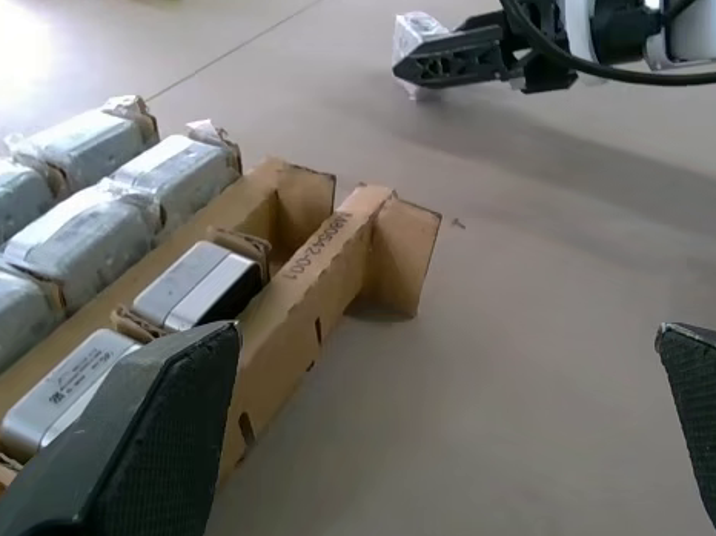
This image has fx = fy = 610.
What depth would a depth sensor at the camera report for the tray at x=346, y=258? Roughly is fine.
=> Depth: 0.22 m.
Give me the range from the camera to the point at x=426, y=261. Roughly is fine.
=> About 0.23 m from the camera.
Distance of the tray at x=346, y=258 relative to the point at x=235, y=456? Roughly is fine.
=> Estimated: 0.08 m.
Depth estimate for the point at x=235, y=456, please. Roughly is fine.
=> It's roughly 0.19 m from the lens.
